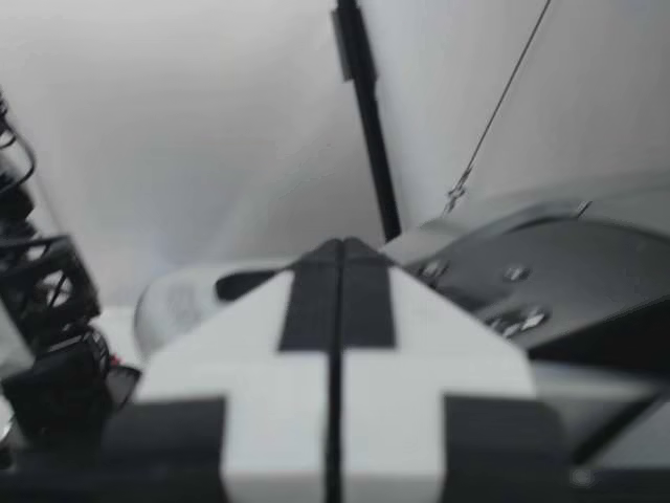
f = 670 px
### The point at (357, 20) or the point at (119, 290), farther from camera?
point at (119, 290)

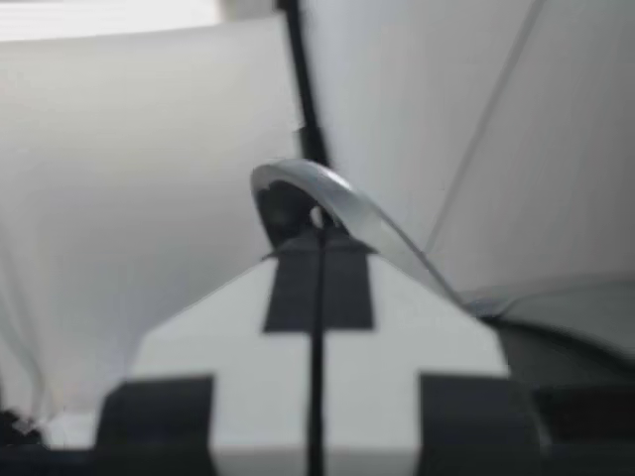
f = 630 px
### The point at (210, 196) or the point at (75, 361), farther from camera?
point at (75, 361)

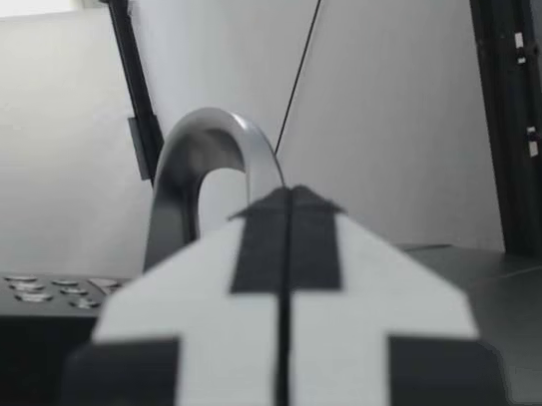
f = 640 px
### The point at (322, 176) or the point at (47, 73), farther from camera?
point at (47, 73)

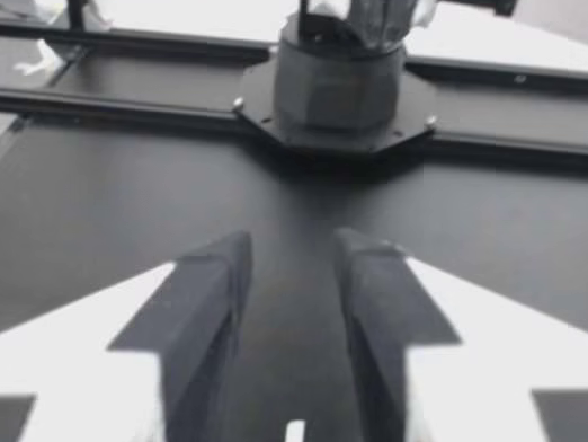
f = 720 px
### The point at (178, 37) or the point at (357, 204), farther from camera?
point at (178, 37)

